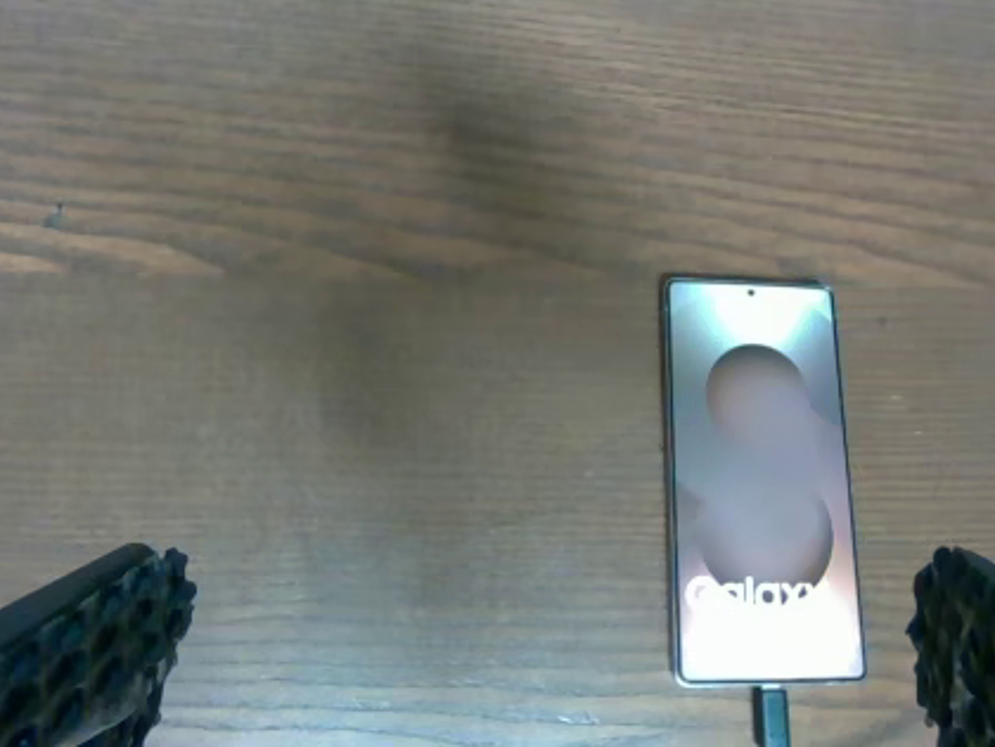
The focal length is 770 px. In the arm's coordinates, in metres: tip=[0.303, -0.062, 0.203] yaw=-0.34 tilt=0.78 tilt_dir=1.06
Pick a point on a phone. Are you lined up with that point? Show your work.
Phone: at (759, 465)
Spot straight below the gripper: (455, 577)
Error right in the picture ≈ 0.122 m
Error up in the picture ≈ 0.045 m
Picture right, in the arm's axes = (cos(yaw), sin(yaw)) = (cos(-0.34), sin(-0.34)) = (0.943, -0.333)
Picture up, in the arm's axes = (-sin(yaw), cos(yaw)) = (0.333, 0.943)
Move = error right × picture right + error up × picture up = 0.122 × (0.943, -0.333) + 0.045 × (0.333, 0.943) = (0.130, 0.002) m
Goal = tip + move = (0.303, -0.062) + (0.130, 0.002) = (0.433, -0.060) m
Distance to move = √(0.130² + 0.002²) = 0.130 m
Lined up (within 0.02 m)? 0.130 ≥ 0.02, so no
